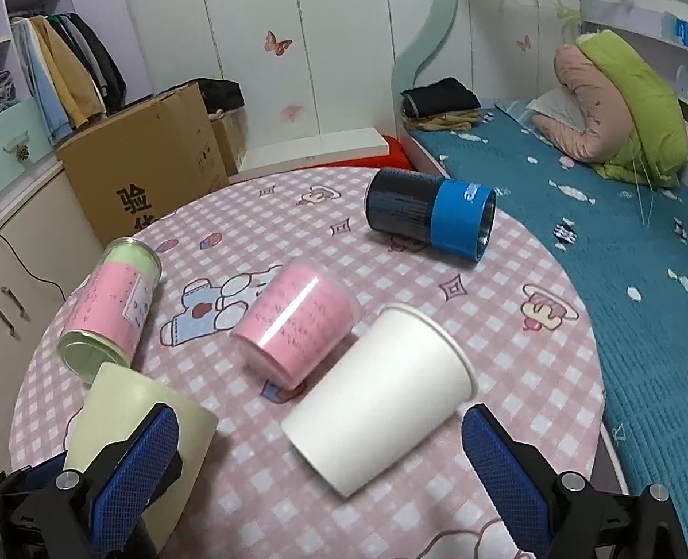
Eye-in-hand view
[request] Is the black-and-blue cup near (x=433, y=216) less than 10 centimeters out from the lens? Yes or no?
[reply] no
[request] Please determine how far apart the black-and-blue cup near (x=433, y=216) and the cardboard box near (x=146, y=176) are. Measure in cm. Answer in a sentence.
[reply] Between the black-and-blue cup near (x=433, y=216) and the cardboard box near (x=146, y=176), the distance is 96.7 centimeters.
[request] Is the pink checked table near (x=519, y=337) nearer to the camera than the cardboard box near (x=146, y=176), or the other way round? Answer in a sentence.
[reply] Looking at the cardboard box near (x=146, y=176) and the pink checked table near (x=519, y=337), the camera sits closer to the pink checked table.
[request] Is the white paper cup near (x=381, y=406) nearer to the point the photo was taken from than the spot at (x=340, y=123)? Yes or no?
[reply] yes
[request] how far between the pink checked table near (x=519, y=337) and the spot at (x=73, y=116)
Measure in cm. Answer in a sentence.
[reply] The distance from the pink checked table near (x=519, y=337) to the spot at (x=73, y=116) is 139.4 centimeters.
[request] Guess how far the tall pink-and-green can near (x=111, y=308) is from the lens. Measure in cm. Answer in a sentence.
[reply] The range from the camera to the tall pink-and-green can near (x=111, y=308) is 23.6 centimeters.
